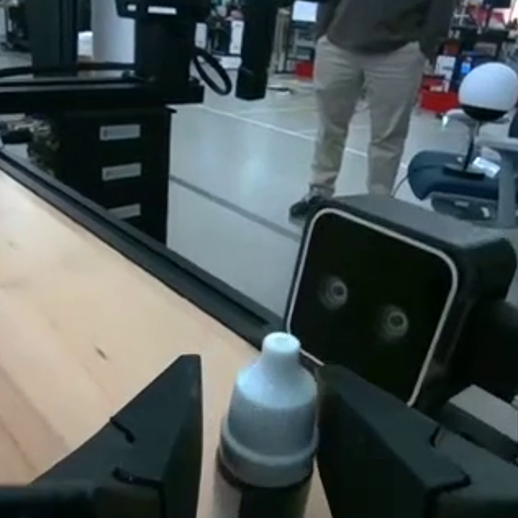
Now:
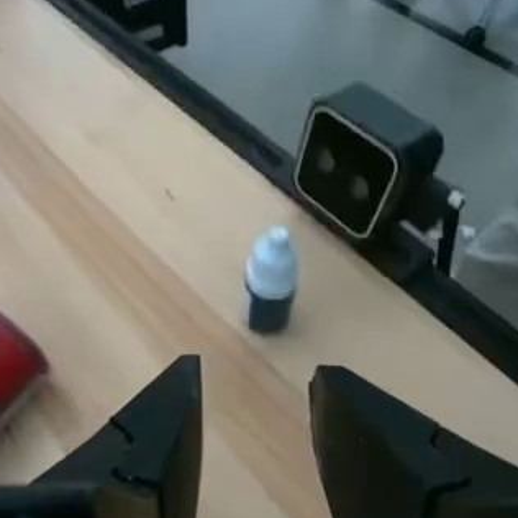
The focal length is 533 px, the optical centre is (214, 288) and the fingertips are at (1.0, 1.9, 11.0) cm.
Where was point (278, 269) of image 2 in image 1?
[280, 416]
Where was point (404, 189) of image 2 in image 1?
[466, 318]
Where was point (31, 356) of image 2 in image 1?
out of view
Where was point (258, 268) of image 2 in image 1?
[242, 419]
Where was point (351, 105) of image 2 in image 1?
[370, 209]
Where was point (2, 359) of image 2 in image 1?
out of view
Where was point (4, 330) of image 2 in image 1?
out of view
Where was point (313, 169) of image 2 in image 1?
[317, 309]
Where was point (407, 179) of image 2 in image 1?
[471, 300]
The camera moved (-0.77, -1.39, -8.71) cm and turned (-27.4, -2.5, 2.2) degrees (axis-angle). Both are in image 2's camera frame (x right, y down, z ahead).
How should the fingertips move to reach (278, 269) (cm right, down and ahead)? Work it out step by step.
In image 1: (280, 416)
Lens distortion: small
Without the rotation = (280, 416) rotated by (27.4, 2.5, -2.2) degrees = (304, 153)
Parallax in y = 153 − 269 = -116 px
Pixels from centre = 153 − 288 = -135 px
Depth = (focal length × move down − pixels from centre × move ahead) / parallax = (533 × (-1.39) − (-135) × (-8.71)) / (-116) = (-740.87 − 1175.85) / (-116) = -1916.72 / (-116) = 16.5 cm
Right of the camera = (x − centre x) × depth / focal length = (278 − 214) × 16.5 / 533 = 2.0 cm
Down from the camera = (y − centre y) × depth / focal length = (269 − 288) × 16.5 / 533 = -0.6 cm
From the fingertips = (right, down, depth) − fingertips = (2.0, -0.6, 16.5) − (1.0, 1.9, 11.0) = (1.0, -2.5, 5.5) cm
Between the fingers? no
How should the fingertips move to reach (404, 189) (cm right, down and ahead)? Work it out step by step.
In image 1: (466, 318)
Lens distortion: small
Without the rotation = (466, 318) rotated by (27.4, 2.5, -2.2) degrees = (518, 34)
Parallax in y = 34 − 189 = -155 px
Pixels from centre = 34 − 288 = -254 px
Depth = (focal length × move down − pixels from centre × move ahead) / parallax = (533 × (-1.39) − (-254) × (-8.71)) / (-155) = (-740.87 − 2212.34) / (-155) = -2953.21 / (-155) = 19.1 cm
Right of the camera = (x − centre x) × depth / focal length = (404 − 214) × 19.1 / 533 = 6.8 cm
Down from the camera = (y − centre y) × depth / focal length = (189 − 288) × 19.1 / 533 = -3.5 cm
From the fingertips = (right, down, depth) − fingertips = (6.8, -3.5, 19.1) − (1.0, 1.9, 11.0) = (5.8, -5.4, 8.1) cm
Between the fingers? no
